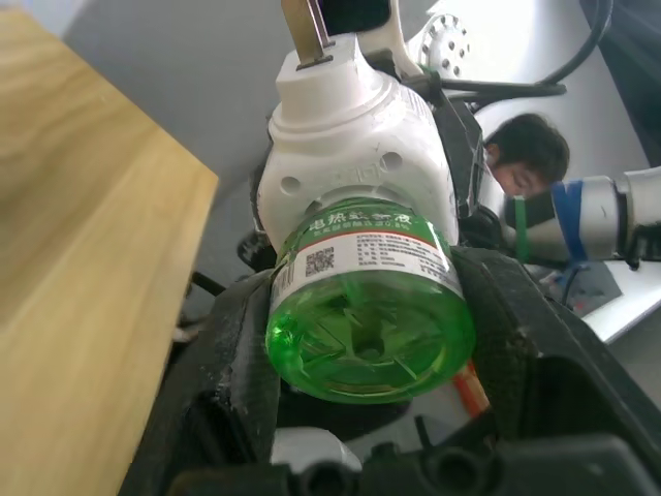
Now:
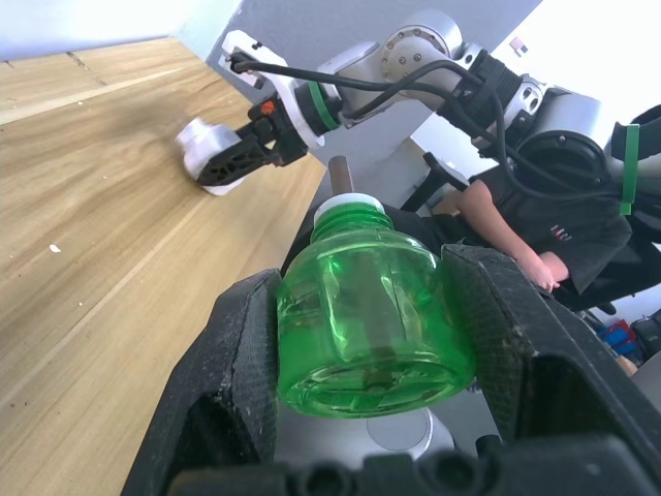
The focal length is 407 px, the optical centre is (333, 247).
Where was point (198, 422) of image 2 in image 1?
on the gripper
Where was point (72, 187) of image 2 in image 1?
out of view
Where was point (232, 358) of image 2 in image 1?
on the gripper
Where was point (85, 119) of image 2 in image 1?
out of view
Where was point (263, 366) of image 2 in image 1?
on the gripper
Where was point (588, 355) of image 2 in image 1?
on the gripper
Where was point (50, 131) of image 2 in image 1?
out of view
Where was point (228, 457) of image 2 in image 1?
on the gripper
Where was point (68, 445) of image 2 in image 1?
out of view
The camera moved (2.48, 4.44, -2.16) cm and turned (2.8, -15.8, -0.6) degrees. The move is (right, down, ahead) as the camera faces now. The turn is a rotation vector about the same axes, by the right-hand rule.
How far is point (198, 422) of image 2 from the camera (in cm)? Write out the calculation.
Same point in image 1: it moves with the camera, so can't triangulate
Estimated depth: about 5.9 cm
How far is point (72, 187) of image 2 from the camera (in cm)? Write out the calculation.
Same point in image 1: out of view, so can't triangulate
Estimated depth: about 29.8 cm
